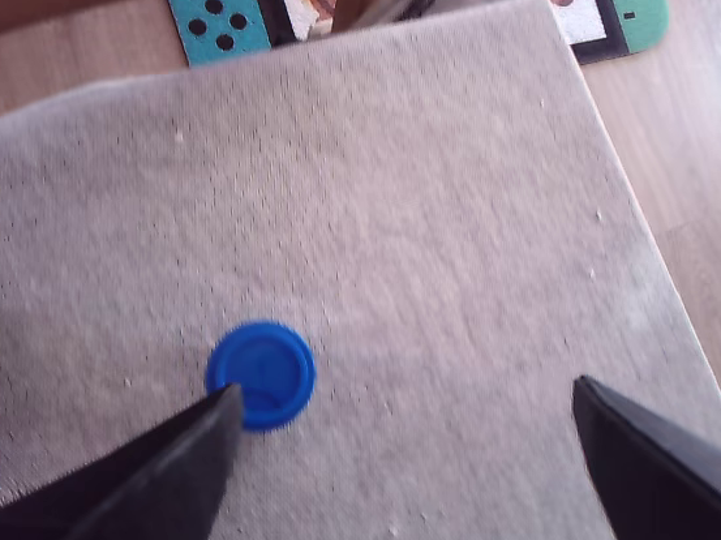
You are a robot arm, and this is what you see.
<question>Along the viewing direction, how far away is the point at 621,410? Reply in plain English.</question>
<answer>I'd estimate 10.9 cm.</answer>
<question>the camera and the point at 415,193 less than 36 cm apart?</question>
<answer>yes</answer>
<question>What is the depth value of the point at 565,531? Reply in plain English.</question>
<answer>Roughly 25.5 cm from the viewpoint.</answer>
<question>Give me the depth of the point at 472,445. Reply in plain English.</question>
<answer>25.2 cm from the camera.</answer>
